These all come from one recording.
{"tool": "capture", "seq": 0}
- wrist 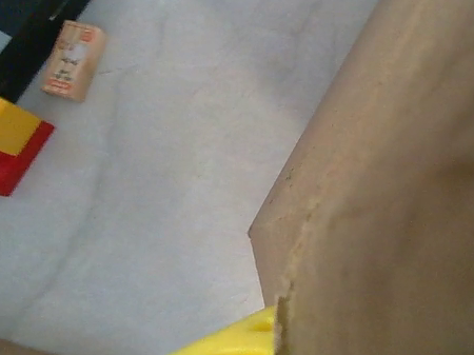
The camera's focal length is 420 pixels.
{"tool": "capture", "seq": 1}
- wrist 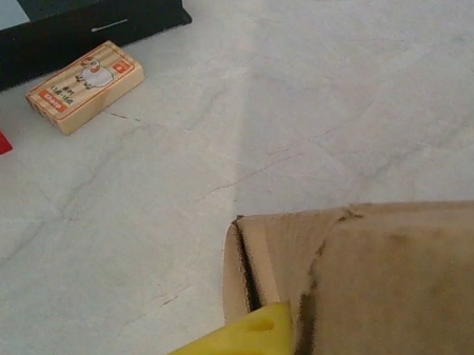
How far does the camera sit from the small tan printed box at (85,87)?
I'd say 237 millimetres.
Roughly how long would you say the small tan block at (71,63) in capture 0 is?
Estimated 61 millimetres.
